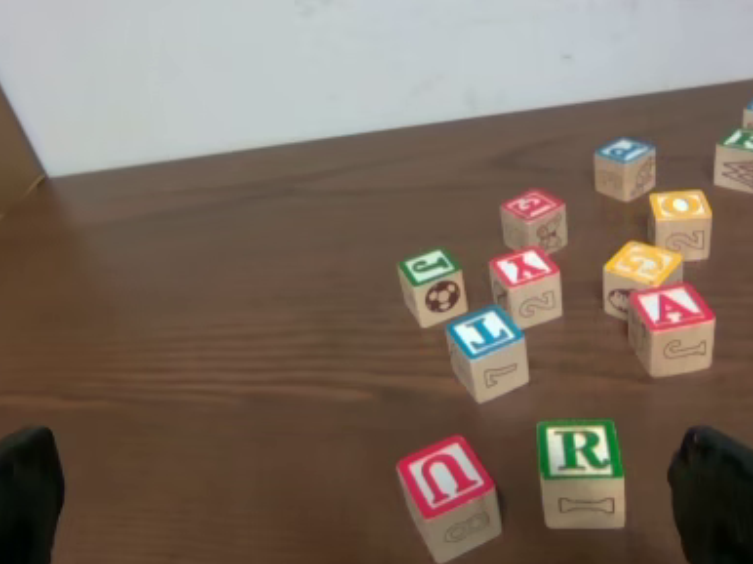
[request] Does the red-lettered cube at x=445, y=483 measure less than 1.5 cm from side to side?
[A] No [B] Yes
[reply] [A] No
